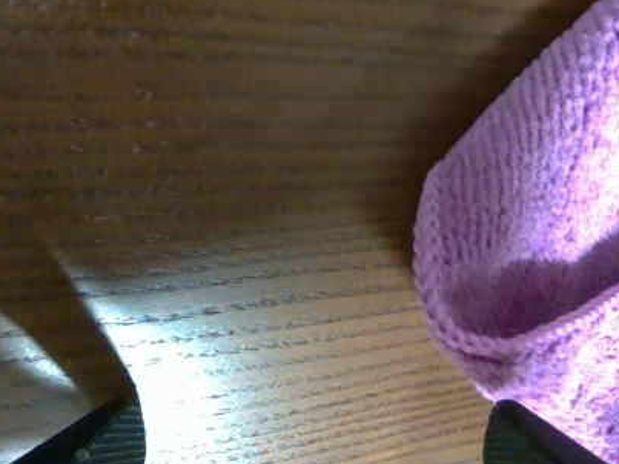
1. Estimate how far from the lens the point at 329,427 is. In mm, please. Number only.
115
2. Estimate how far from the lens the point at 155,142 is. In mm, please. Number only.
79
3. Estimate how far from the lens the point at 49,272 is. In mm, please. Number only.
80
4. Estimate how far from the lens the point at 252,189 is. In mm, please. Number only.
87
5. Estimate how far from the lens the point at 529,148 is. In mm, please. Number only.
95
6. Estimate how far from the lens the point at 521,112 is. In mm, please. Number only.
94
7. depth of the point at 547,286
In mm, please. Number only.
107
